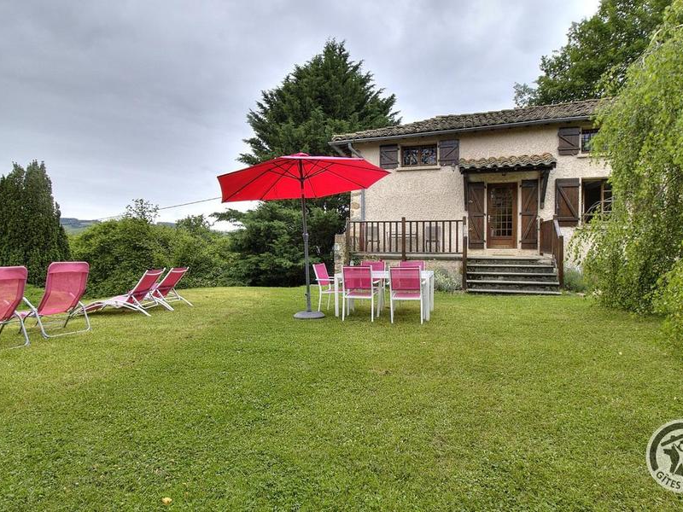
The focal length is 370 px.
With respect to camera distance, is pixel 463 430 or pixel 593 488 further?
pixel 463 430

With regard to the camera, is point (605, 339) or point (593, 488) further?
point (605, 339)

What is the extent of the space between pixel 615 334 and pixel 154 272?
7054 millimetres

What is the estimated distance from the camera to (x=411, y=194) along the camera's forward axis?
1230cm

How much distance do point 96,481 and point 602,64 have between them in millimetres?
23569

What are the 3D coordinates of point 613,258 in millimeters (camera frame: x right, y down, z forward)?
(3721, 38, 4958)

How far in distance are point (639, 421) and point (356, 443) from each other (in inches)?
73.5

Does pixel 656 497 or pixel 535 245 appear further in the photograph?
pixel 535 245

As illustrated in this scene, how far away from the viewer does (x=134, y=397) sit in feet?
9.53

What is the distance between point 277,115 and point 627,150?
56.3 ft

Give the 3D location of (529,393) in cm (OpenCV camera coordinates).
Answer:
(147, 108, 284)

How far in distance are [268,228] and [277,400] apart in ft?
43.8

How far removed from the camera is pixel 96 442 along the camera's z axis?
223cm

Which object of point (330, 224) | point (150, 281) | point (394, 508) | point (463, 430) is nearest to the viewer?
point (394, 508)

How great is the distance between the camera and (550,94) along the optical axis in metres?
19.3

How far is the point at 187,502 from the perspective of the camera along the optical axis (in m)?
1.72

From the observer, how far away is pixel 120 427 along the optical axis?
7.94ft

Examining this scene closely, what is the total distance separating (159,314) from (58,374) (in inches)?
122

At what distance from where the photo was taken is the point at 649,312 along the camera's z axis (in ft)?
17.1

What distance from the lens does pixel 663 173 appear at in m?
4.02

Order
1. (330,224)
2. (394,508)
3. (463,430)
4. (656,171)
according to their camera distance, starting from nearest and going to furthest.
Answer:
(394,508) < (463,430) < (656,171) < (330,224)

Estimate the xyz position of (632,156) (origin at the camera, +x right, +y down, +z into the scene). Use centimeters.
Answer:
(339, -116, 422)

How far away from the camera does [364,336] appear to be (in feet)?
15.5
